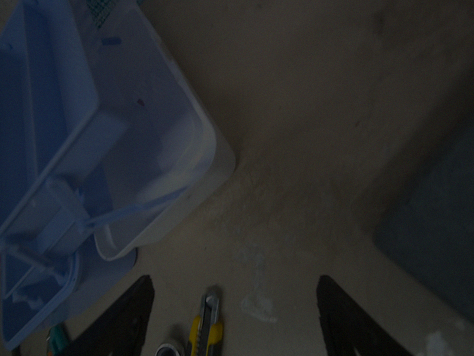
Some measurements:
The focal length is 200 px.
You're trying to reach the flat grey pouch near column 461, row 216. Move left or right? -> right
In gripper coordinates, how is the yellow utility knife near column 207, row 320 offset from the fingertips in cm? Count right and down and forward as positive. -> (-2.3, 10.2, 4.5)
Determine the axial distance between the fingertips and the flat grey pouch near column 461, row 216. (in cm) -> 1.8
